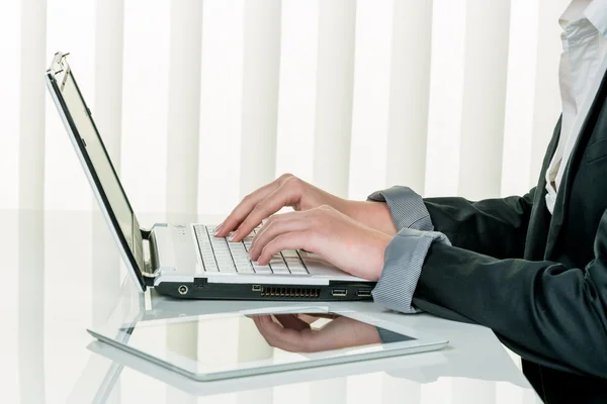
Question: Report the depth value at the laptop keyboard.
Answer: 4.6 ft.

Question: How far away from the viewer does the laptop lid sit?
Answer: 4.4 ft.

